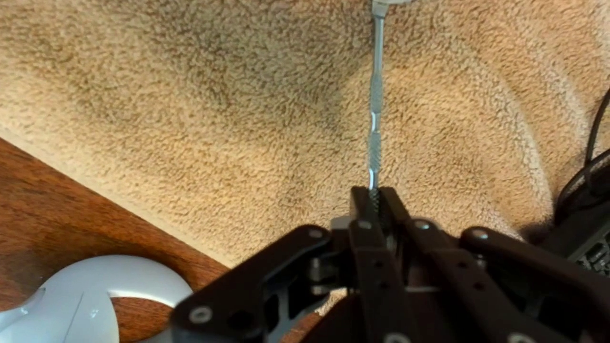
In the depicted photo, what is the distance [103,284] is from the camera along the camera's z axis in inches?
7.18

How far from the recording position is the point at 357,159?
209mm

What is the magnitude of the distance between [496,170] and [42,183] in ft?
0.888

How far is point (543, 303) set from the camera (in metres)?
0.102

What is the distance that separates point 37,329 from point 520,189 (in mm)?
300

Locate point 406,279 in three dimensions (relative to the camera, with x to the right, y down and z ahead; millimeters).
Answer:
(35, 38, 125)

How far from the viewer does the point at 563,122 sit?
0.233m

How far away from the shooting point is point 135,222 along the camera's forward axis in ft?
0.643

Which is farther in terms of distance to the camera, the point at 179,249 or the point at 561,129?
the point at 561,129

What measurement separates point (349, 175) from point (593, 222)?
0.639 ft

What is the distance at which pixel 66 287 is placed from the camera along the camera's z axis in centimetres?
18.0

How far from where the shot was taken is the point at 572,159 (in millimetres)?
253

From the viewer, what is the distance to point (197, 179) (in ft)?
0.620

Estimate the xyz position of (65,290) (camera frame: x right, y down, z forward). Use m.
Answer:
(-0.124, 0.060, 0.179)

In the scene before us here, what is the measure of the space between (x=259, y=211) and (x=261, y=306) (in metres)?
0.123

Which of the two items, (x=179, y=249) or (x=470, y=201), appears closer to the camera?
(x=179, y=249)

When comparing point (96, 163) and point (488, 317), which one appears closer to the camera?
point (488, 317)
